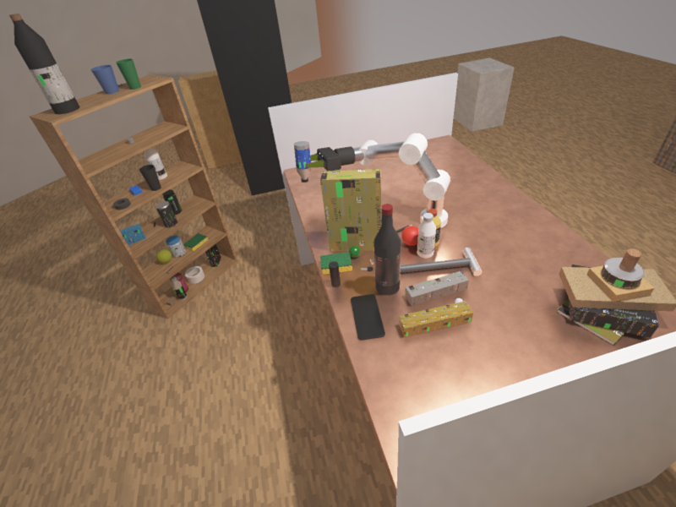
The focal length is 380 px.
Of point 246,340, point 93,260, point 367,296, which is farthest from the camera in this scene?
point 93,260

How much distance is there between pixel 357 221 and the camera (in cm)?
125.2

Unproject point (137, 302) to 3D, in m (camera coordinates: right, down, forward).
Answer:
(-1.144, 0.282, 2.147)

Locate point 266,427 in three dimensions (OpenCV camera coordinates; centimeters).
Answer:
(-29.0, 70.9, 153.0)

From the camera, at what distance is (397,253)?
1.065m

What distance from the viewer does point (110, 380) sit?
1769 millimetres

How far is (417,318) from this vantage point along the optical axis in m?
1.035

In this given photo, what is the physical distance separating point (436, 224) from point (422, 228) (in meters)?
0.075

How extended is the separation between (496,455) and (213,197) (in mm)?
1799

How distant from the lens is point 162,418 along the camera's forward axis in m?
1.602

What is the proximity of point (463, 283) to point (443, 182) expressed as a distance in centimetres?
36.5

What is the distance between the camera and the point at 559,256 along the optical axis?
1.221 metres

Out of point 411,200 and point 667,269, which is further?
point 667,269

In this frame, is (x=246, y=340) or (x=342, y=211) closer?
(x=342, y=211)

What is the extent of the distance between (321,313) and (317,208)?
0.640 meters

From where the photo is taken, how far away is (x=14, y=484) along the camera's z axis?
145.2 centimetres

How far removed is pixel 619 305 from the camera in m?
0.962

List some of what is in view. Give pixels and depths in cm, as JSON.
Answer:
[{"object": "cylinder", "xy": [629, 260], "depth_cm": 92.5}, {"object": "box", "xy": [435, 318], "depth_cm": 102.9}, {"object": "bottle", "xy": [387, 254], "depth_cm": 105.3}]
